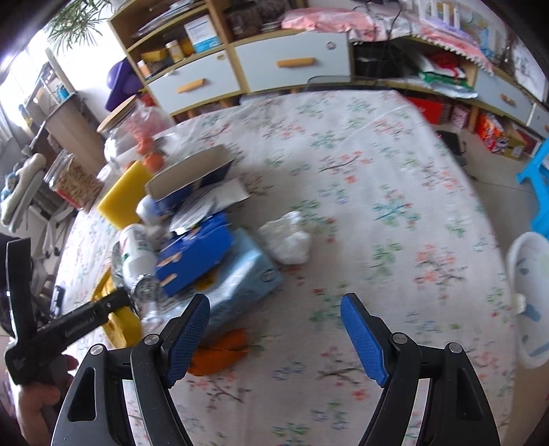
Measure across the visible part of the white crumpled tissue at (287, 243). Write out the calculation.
True size ≈ 4.1 cm
Opposite edges: (277, 219), (297, 265)
Size in pixels = √((297 - 277)² + (265 - 219)²) = 50 px
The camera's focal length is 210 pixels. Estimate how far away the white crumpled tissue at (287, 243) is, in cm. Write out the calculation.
Depth = focal length × true size / size in pixels = 210 × 4.1 / 50 = 17.2 cm
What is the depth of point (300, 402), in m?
0.125
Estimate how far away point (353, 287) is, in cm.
15.7
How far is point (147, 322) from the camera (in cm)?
13.5
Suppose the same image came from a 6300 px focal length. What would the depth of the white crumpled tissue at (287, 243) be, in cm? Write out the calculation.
Depth = focal length × true size / size in pixels = 6300 × 4.1 / 50 = 516.6 cm
